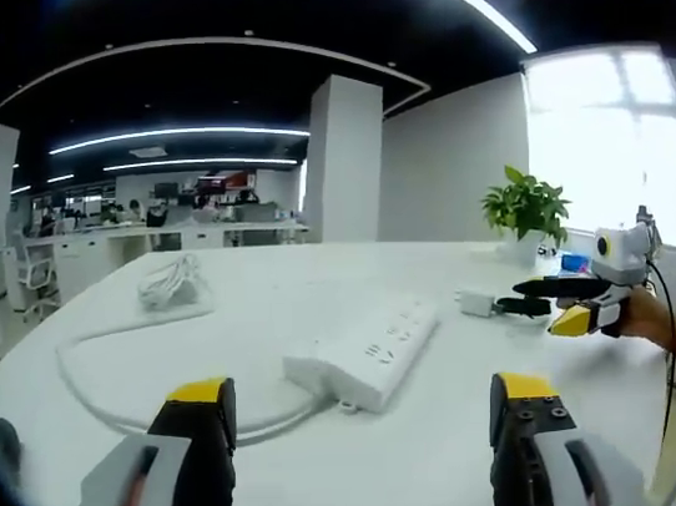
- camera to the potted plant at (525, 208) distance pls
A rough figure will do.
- 0.76 m
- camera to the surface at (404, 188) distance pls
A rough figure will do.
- 3.65 m
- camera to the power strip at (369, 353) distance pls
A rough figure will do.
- 0.20 m
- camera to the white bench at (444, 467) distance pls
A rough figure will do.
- 0.11 m
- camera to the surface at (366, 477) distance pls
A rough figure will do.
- 0.11 m
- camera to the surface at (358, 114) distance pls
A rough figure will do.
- 2.85 m
